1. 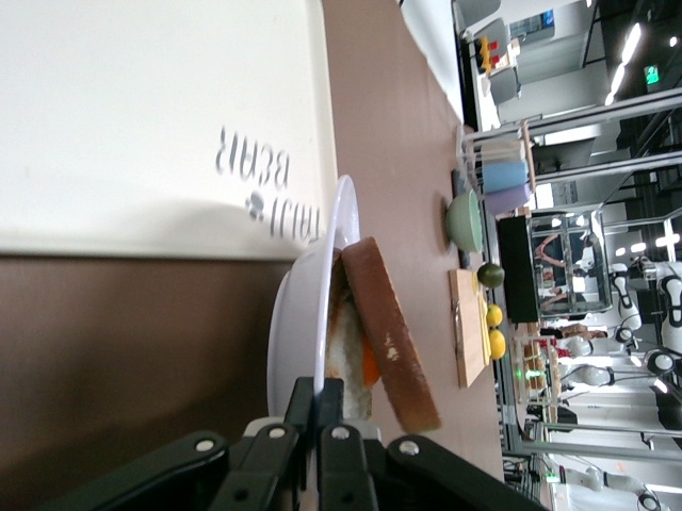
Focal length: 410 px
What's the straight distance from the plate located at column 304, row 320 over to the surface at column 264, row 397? ~119 mm
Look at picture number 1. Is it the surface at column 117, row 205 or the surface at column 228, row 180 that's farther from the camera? the surface at column 228, row 180
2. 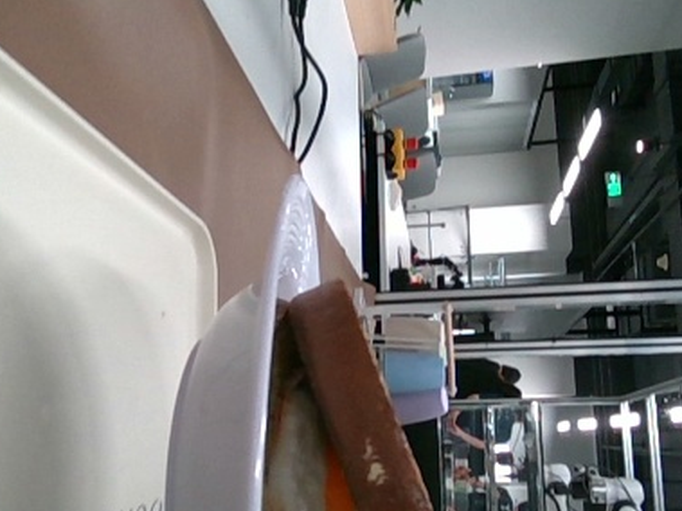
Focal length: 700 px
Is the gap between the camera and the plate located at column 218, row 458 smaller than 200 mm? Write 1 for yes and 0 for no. 1
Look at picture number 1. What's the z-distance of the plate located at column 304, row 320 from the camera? ~169 mm
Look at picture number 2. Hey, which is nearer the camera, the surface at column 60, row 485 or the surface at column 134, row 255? the surface at column 60, row 485
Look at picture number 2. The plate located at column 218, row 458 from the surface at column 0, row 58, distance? ~187 mm
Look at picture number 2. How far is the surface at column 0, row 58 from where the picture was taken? ~259 mm
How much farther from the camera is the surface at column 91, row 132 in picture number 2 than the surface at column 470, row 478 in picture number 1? 228 mm
